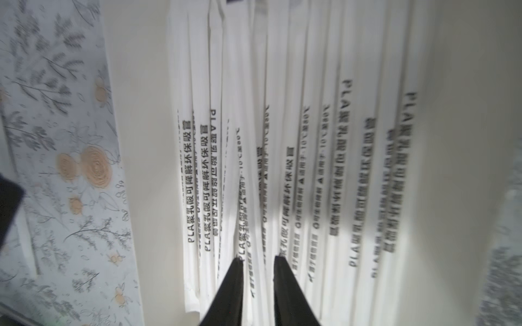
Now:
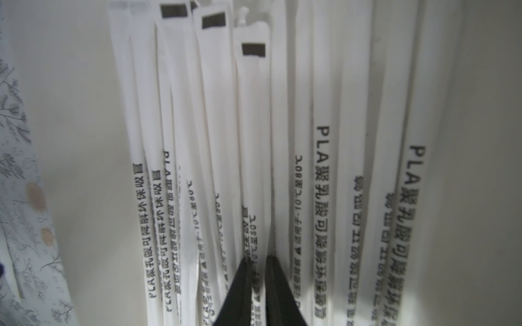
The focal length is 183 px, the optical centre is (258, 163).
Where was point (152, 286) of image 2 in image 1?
[192, 231]
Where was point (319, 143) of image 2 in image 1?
[343, 93]
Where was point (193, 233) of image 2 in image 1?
[237, 174]
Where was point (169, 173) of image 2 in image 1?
[214, 128]
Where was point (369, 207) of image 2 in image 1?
[378, 143]
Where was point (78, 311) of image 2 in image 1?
[136, 245]
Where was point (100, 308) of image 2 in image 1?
[150, 247]
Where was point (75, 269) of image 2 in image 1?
[136, 207]
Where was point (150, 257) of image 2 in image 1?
[191, 205]
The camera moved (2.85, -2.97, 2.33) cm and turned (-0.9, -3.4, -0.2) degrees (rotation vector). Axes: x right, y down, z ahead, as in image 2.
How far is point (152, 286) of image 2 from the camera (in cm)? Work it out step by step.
Same point in image 1: (192, 231)
Lens distortion: small, but non-square pixels can throw off triangulation
Estimated depth ≈ 12.4 cm
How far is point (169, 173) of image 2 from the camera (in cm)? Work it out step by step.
Same point in image 1: (214, 128)
Lens distortion: small
Without the rotation = (214, 128) rotated by (0.9, 3.4, 0.2) degrees = (225, 125)
Shift in x = 225 - 169 = 56 px
Pixels from centre = 225 - 258 = -33 px
Depth = (focal length * move right - pixels from centre * move ahead) / shift = (183 * 2.85 - (-33) * 2.33) / 56 = (521.55 - (-76.89)) / 56 = 598.44 / 56 = 10.7 cm
